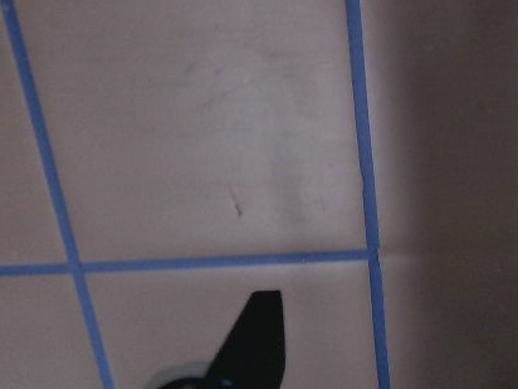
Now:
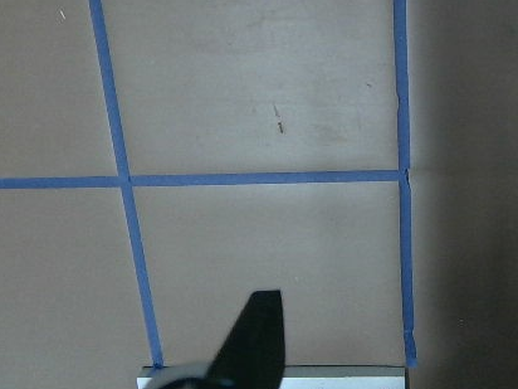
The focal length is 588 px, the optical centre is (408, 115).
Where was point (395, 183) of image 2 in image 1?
[364, 263]
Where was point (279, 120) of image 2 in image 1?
[236, 202]
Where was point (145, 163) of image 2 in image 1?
[95, 249]
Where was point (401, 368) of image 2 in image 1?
out of view
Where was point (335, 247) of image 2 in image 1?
[302, 328]
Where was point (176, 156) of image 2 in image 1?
[129, 242]
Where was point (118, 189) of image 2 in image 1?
[69, 276]
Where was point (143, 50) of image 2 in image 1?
[86, 137]
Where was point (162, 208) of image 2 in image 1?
[118, 294]
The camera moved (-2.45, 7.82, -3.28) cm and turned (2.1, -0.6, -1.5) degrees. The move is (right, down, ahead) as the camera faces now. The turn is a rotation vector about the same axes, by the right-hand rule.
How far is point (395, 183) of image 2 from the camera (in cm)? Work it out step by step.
Same point in image 1: (364, 263)
Lens distortion: small
With the camera's turn undone = (364, 263) rotated by (-2.1, 0.6, 1.5) degrees = (366, 285)
Disparity in y = 285 − 183 = 102 px
Pixels from centre = 285 − 115 = 170 px
Depth = (focal length × move down − pixels from centre × move ahead) ÷ disparity = (588 × 7.82 − 170 × (-3.28)) ÷ 102 = (4598.16 − (-557.6)) ÷ 102 = 5155.76 ÷ 102 = 50.5 cm
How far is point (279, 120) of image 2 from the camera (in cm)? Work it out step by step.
Same point in image 1: (236, 202)
Lens distortion: small
With the camera's turn undone = (236, 202) rotated by (-2.1, 0.6, 1.5) degrees = (239, 219)
Disparity in y = 219 − 120 = 99 px
Pixels from centre = 219 − 115 = 104 px
Depth = (focal length × move down − pixels from centre × move ahead) ÷ disparity = (588 × 7.82 − 104 × (-3.28)) ÷ 99 = (4598.16 − (-341.12)) ÷ 99 = 4939.28 ÷ 99 = 49.9 cm
